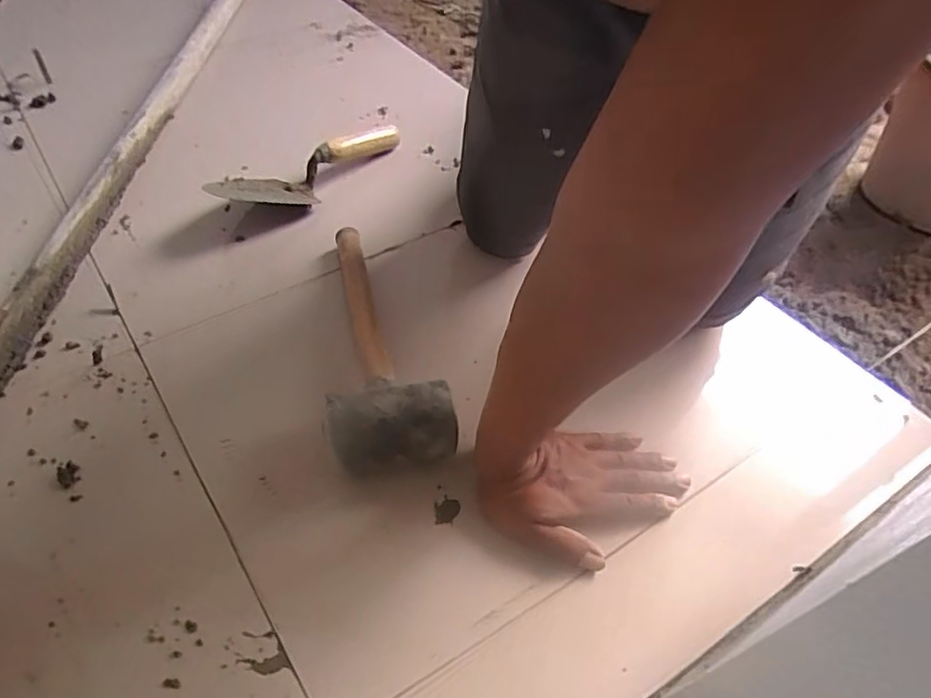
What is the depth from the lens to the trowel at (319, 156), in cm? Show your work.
Edges: (208, 193), (396, 126)
True size across the view: about 24.9 cm
Apparent size = sqrt((396 - 208)^2 + (193 - 126)^2) = 200 px
Focal length: about 610 px
Distance from the camera = focal length * true size / apparent size = 610 * 24.9 / 200 = 75.9 cm
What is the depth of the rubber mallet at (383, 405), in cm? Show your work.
Edges: (347, 226), (404, 471)
True size across the view: about 23.8 cm
Apparent size = sqrt((404 - 347)^2 + (471 - 226)^2) = 252 px
Distance from the camera = focal length * true size / apparent size = 610 * 23.8 / 252 = 57.6 cm
